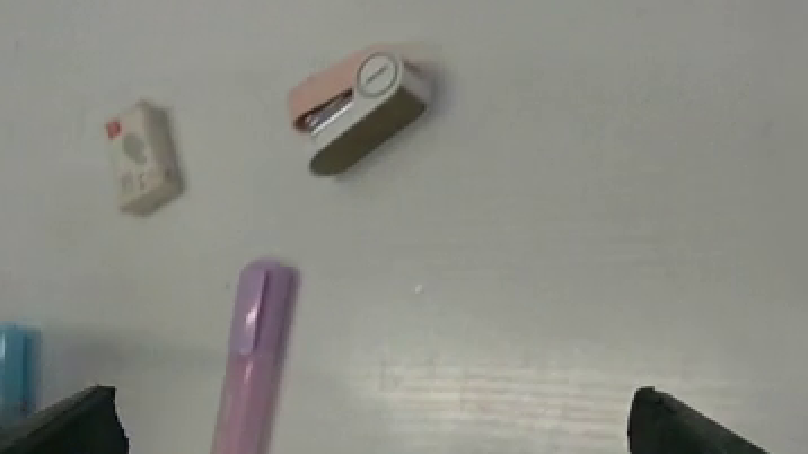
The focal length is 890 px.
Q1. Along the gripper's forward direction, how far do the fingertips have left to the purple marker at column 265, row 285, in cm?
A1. Around 18.3 cm

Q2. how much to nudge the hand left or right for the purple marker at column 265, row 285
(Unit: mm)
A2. 61 mm to the left

